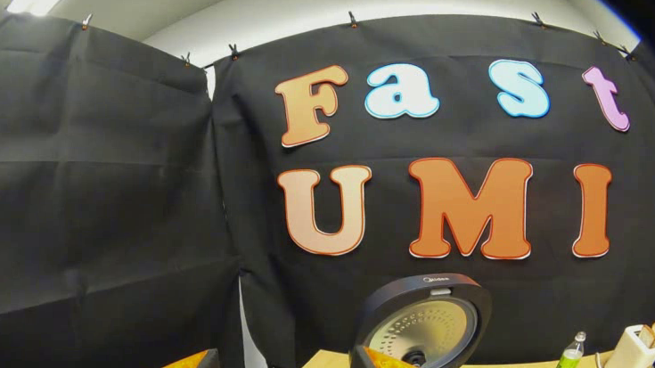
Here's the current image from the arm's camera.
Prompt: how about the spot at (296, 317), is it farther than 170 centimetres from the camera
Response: no

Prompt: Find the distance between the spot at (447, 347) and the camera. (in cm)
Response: 37.9

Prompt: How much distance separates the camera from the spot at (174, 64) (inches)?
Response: 38.2

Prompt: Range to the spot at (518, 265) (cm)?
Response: 65.6

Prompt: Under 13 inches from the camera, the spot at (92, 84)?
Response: no

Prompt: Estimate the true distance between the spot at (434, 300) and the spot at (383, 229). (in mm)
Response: 475

